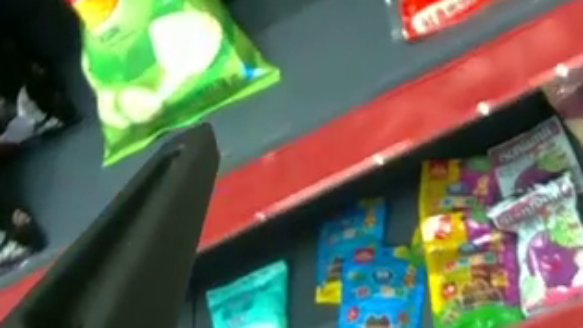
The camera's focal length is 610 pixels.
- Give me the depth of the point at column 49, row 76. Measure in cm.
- 63.7 cm.
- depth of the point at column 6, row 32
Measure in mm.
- 643 mm.
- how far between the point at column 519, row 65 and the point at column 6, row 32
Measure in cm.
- 49.3 cm.
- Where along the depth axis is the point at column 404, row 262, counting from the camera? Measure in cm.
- 78.9 cm.
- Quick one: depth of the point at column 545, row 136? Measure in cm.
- 77.1 cm.
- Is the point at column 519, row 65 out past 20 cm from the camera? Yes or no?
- Yes.
